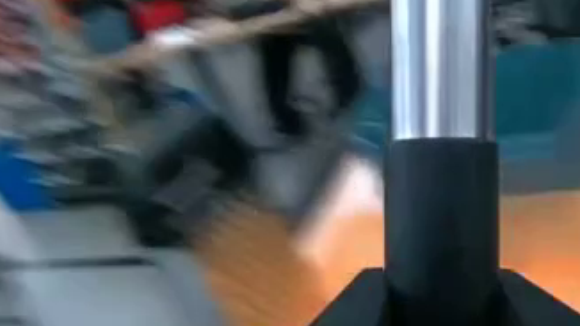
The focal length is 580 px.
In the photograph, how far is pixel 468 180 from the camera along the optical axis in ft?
0.292

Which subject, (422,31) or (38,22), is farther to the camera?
(38,22)

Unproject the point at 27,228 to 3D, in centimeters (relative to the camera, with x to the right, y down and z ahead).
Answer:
(-146.4, 38.4, 353.3)

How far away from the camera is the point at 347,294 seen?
0.091 metres

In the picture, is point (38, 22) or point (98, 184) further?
point (98, 184)

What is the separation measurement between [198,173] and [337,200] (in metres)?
0.328

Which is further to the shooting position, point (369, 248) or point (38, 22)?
point (38, 22)

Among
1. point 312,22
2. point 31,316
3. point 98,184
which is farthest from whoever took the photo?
point 98,184

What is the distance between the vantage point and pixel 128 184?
1.426 feet

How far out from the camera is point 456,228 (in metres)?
0.088

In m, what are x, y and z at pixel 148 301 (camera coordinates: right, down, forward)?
(-0.553, 0.560, 2.395)

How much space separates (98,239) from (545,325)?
317.7 cm

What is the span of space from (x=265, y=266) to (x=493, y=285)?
1.393 ft

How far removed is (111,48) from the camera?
2.831 meters

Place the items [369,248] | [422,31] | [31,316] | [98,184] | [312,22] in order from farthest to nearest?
[98,184]
[31,316]
[312,22]
[369,248]
[422,31]

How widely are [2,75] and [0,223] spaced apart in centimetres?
95.2

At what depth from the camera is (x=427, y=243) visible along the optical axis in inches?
3.51

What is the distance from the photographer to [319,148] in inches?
119.86

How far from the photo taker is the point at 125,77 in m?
3.099

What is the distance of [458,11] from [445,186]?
0.028 meters

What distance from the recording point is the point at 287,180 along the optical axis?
287.3cm

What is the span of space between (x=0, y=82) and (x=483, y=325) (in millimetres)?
3643

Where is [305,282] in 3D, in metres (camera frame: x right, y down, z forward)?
(0.016, 0.113, 0.545)
